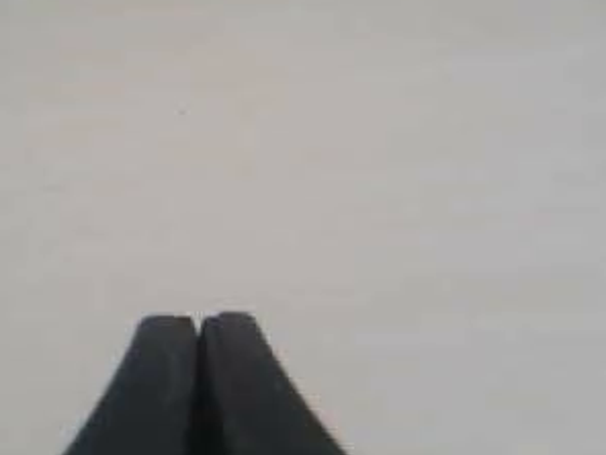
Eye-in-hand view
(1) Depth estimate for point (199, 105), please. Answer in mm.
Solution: Approximately 532 mm.
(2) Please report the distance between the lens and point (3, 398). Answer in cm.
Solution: I'd say 37.3 cm.
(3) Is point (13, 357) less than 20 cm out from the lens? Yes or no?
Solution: No
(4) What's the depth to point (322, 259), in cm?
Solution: It's about 42.9 cm away.
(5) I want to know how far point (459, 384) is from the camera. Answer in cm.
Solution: Somewhere near 37.4 cm.
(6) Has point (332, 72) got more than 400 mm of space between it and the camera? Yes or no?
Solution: Yes
